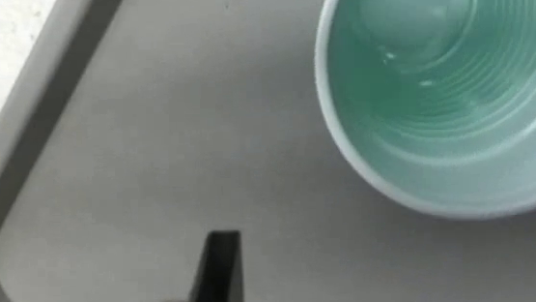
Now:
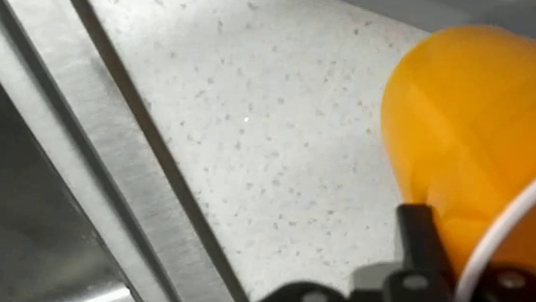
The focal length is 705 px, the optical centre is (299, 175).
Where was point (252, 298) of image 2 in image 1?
out of view
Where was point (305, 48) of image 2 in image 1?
out of view
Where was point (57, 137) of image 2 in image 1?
out of view
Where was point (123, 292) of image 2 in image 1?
out of view
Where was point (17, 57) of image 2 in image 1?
out of view
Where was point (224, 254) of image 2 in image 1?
out of view
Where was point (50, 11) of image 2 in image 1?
out of view
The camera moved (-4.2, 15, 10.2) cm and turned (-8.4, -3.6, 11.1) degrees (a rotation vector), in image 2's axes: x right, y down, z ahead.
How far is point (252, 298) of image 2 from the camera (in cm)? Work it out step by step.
Same point in image 1: out of view, so can't triangulate
Estimated depth ≈ 35.4 cm
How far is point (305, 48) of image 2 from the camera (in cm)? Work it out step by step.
Same point in image 1: out of view, so can't triangulate
Estimated depth ≈ 29.3 cm
